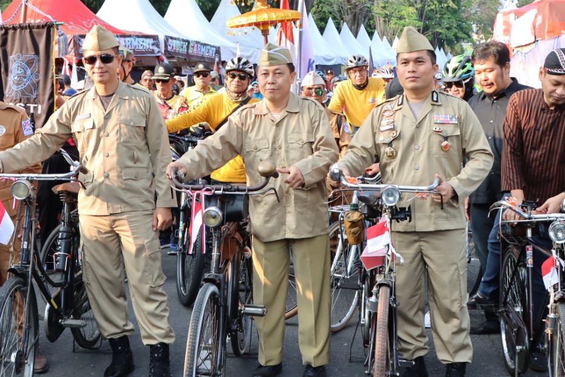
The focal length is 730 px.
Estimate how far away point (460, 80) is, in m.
5.750
